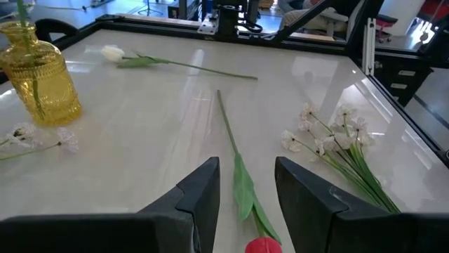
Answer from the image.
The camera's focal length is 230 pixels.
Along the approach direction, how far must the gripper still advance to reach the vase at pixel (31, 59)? 7.2 in
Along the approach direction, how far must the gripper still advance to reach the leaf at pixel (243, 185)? 4.7 in
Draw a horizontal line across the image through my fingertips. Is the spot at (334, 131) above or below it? Above
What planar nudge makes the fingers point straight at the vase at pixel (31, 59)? Left by 9.6 in, up by 1.6 in
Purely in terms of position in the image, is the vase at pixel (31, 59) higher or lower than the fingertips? Higher
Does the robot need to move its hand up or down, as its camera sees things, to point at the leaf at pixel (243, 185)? Down
